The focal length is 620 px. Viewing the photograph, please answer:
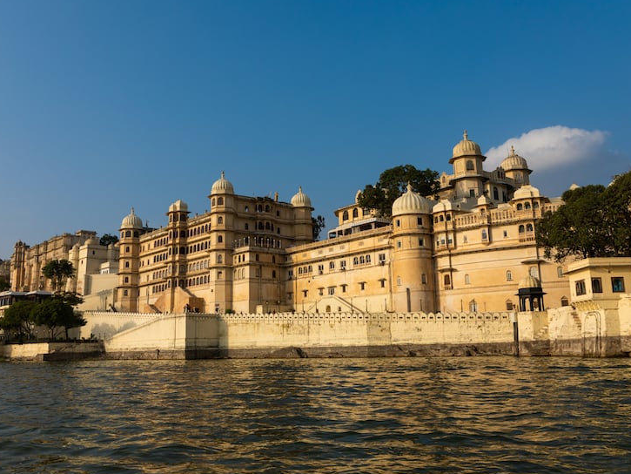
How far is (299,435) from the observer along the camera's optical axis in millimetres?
19001

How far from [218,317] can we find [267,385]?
29601 millimetres

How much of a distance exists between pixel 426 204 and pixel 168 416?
4704cm

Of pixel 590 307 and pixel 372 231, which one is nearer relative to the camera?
pixel 590 307

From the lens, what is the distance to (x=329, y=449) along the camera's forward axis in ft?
55.8

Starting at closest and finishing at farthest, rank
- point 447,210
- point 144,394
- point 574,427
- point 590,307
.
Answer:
1. point 574,427
2. point 144,394
3. point 590,307
4. point 447,210

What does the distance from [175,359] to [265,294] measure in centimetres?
2161

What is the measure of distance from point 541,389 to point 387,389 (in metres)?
6.83

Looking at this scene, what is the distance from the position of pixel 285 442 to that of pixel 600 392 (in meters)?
14.8

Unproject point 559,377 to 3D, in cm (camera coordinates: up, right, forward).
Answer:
(-711, 1233, 3136)

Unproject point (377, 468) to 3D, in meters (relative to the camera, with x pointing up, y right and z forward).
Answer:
(-5.51, 1.47, 14.73)

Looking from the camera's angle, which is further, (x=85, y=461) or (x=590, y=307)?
(x=590, y=307)

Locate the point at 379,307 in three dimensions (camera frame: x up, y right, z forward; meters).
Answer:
(-7.62, 7.00, 67.18)

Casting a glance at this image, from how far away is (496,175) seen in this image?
78.1 meters

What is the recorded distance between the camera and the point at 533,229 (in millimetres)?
58595

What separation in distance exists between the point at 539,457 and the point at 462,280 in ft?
157

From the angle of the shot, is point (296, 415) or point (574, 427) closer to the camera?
point (574, 427)

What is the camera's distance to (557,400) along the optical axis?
78.9 feet

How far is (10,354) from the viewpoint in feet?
230

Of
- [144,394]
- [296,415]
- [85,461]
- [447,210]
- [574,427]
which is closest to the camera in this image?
[85,461]

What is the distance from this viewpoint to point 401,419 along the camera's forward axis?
21.0 m

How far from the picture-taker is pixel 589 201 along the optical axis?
48.7m

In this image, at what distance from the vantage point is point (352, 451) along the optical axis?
16596 millimetres
